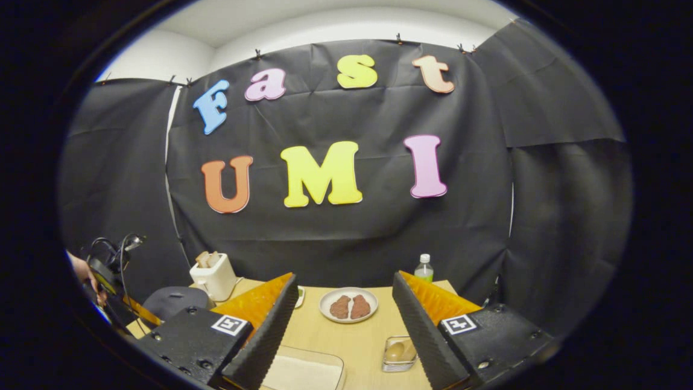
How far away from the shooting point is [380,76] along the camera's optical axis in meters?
0.78

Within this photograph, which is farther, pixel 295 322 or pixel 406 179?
pixel 406 179

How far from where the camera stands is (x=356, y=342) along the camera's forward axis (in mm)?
388

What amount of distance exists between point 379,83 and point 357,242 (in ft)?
2.81

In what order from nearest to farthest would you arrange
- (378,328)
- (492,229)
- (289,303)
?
1. (289,303)
2. (378,328)
3. (492,229)

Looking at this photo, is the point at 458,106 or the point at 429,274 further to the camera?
the point at 458,106

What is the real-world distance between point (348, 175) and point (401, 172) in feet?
0.74

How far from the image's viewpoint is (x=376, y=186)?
811 millimetres

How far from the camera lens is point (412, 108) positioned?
781 mm

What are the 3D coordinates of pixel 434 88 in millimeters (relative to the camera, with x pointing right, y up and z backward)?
(445, 614, -761)

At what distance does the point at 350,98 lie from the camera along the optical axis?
79.5 cm

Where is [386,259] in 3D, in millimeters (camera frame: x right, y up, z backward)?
(181, -331, -815)

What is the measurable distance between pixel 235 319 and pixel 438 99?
105.5 centimetres

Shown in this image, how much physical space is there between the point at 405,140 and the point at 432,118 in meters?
0.20

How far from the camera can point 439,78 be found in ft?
2.47

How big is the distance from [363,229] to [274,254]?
449 millimetres

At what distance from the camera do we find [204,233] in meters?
0.81

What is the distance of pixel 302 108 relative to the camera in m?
0.81

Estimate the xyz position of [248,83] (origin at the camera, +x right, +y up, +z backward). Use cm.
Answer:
(-52.1, 68.7, -76.7)

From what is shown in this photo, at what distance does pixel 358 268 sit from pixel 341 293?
8.02 inches

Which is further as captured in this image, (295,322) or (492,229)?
(492,229)

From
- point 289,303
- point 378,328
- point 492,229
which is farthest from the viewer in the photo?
point 492,229

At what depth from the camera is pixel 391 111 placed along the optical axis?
79.2cm
